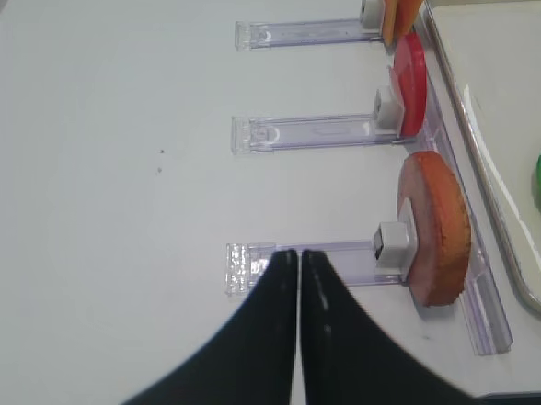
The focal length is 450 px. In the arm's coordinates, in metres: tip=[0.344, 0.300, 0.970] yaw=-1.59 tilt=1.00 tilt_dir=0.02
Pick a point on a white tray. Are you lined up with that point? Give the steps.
White tray: pixel (512, 35)
Going straight down, the gripper lands at: (318, 397)
Error right in the picture ~ 0.214 m
Error up in the picture ~ 0.331 m
Picture right, in the arm's axes = (cos(yaw), sin(yaw)) = (cos(-1.59), sin(-1.59)) = (-0.019, -1.000)
Picture up, in the arm's axes = (-sin(yaw), cos(yaw)) = (1.000, -0.019)
Move = error right * picture right + error up * picture up = 0.214 * (-0.019, -1.000) + 0.331 * (1.000, -0.019) = (0.327, -0.220) m
Target = tip + move = (0.344, 0.300) + (0.327, -0.220) = (0.671, 0.080) m
Length of the move = sqrt(0.327**2 + (-0.220)**2) = 0.394 m
Lined up (within 0.02 m)? 0.394 >= 0.02, so no
